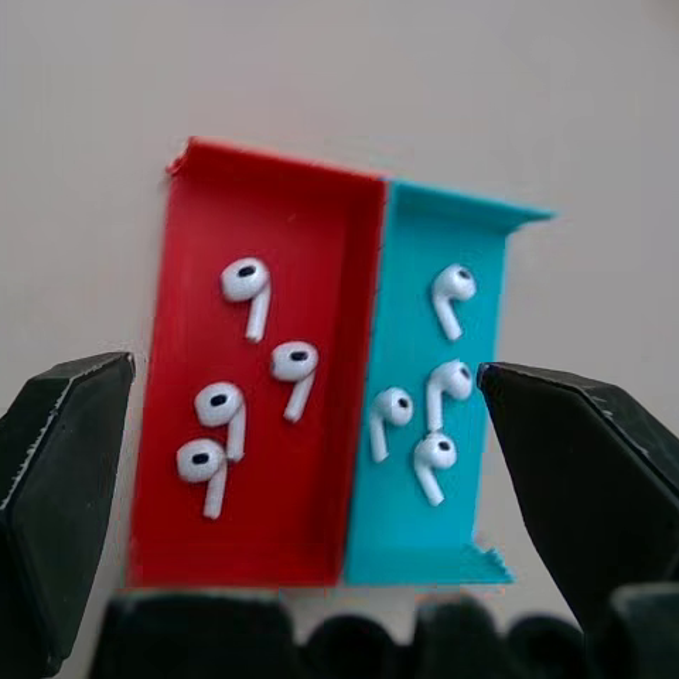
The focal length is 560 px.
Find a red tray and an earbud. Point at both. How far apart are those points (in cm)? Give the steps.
Red tray: at (309, 218), depth ≈ 22.1 cm
Earbud: at (296, 360), depth ≈ 21.5 cm
Difference in the image plane ≈ 5.6 cm
Depth difference = 22.1 - 21.5 = 0.6 cm
Distance = √(difference in the image plane² + depth difference²) = √(5.6² + 0.6²) = 5.6 cm
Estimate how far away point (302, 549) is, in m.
0.220
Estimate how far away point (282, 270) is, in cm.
22.0
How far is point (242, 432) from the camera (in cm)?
21.2
